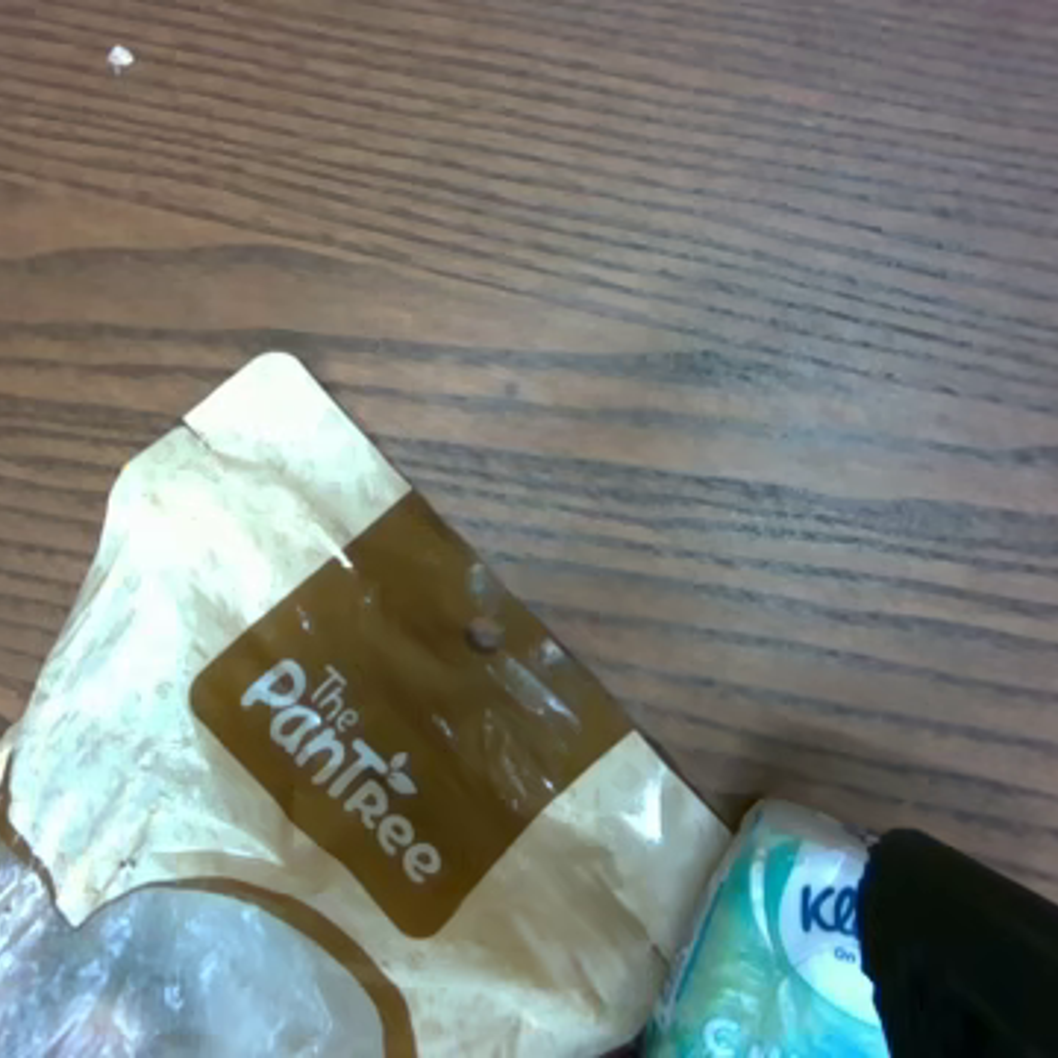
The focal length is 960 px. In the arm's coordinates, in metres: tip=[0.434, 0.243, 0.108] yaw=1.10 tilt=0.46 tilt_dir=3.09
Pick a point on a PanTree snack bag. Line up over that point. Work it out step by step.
PanTree snack bag: at (324, 836)
Where the gripper would land: (504, 685)
Error right in the picture ~ -0.032 m
Error up in the picture ~ -0.027 m
Picture right, in the arm's axes = (cos(yaw), sin(yaw)) = (cos(1.10), sin(1.10)) = (0.454, 0.891)
Picture up, in the arm's axes = (-sin(yaw), cos(yaw)) = (-0.891, 0.454)
Move = error right * picture right + error up * picture up = -0.032 * (0.454, 0.891) + (-0.027) * (-0.891, 0.454) = (0.010, -0.041) m
Target = tip + move = (0.434, 0.243) + (0.010, -0.041) = (0.444, 0.202) m
Length of the move = sqrt(0.010**2 + (-0.041)**2) = 0.042 m
Lined up before moving (within 0.02 m)? 0.042 >= 0.02, so no
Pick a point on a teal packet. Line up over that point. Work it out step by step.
Teal packet: at (768, 997)
Where the gripper would land: (504, 685)
Error right in the picture ~ 0.050 m
Error up in the picture ~ -0.051 m
Picture right, in the arm's axes = (cos(yaw), sin(yaw)) = (cos(1.10), sin(1.10)) = (0.454, 0.891)
Picture up, in the arm's axes = (-sin(yaw), cos(yaw)) = (-0.891, 0.454)
Move = error right * picture right + error up * picture up = 0.050 * (0.454, 0.891) + (-0.051) * (-0.891, 0.454) = (0.068, 0.021) m
Target = tip + move = (0.434, 0.243) + (0.068, 0.021) = (0.502, 0.264) m
Length of the move = sqrt(0.068**2 + 0.021**2) = 0.071 m
Lined up before moving (within 0.02 m)? 0.071 >= 0.02, so no
